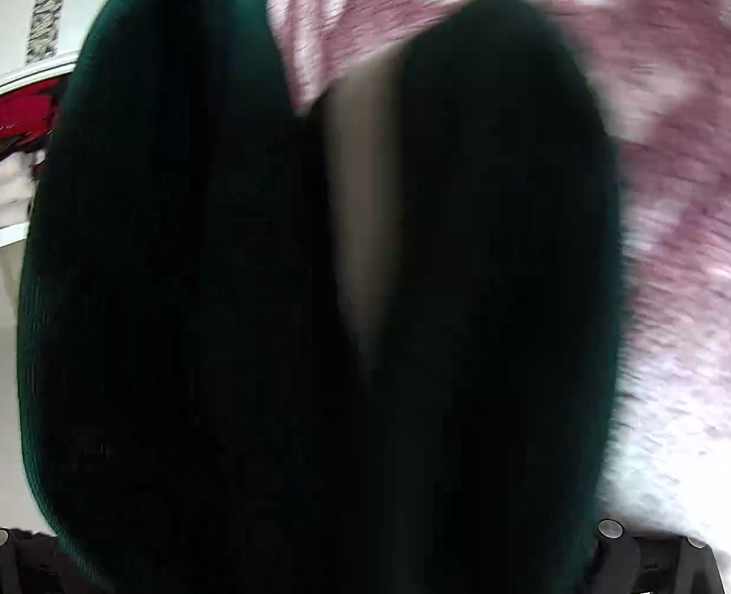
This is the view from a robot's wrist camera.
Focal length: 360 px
distance camera the point at <240, 501>
Round it. Spell it out.
three inches
distance camera the point at <649, 461>
Round it. Spell it out.
three inches
distance camera the point at <213, 495>
Round it. Spell it out.
three inches
distance camera the point at <238, 481>
Round it. Spell it out.
three inches
The point at <213, 495> to the point at <649, 461>, how far? Round it. Spell it out.
five inches
